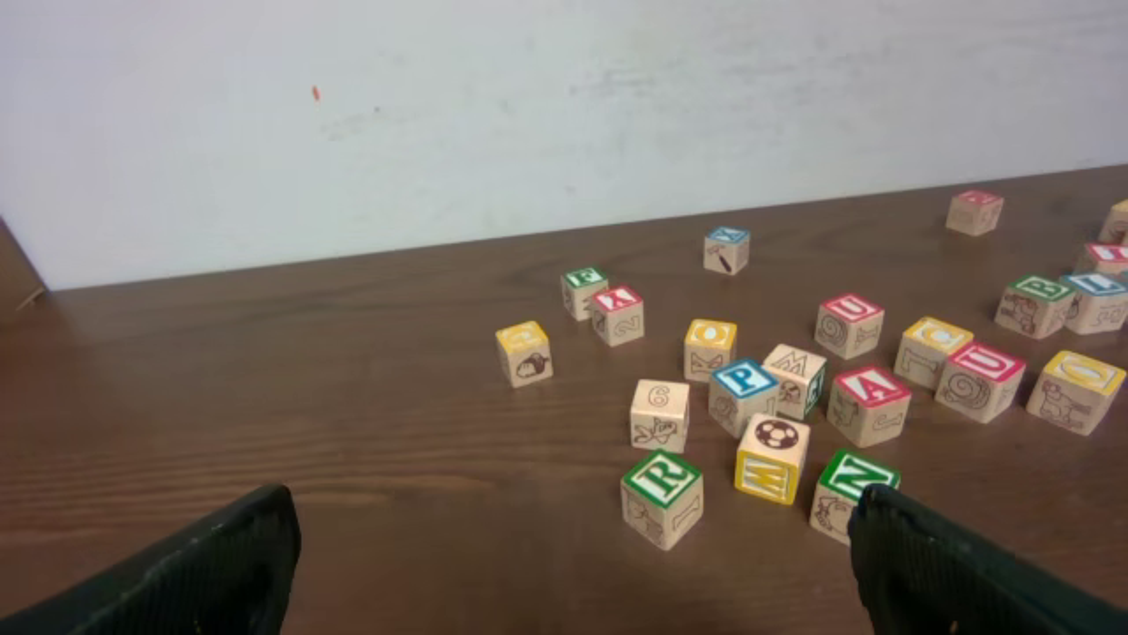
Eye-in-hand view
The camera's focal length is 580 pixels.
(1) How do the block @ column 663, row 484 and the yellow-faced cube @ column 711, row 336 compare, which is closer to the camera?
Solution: I'd say the block.
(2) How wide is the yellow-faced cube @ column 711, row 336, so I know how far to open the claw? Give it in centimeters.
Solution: Just about 3.2 centimeters.
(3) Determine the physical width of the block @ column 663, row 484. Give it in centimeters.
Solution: Probably around 4.0 centimeters.
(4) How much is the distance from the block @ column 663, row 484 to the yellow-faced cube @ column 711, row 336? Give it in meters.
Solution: Approximately 0.128 meters.
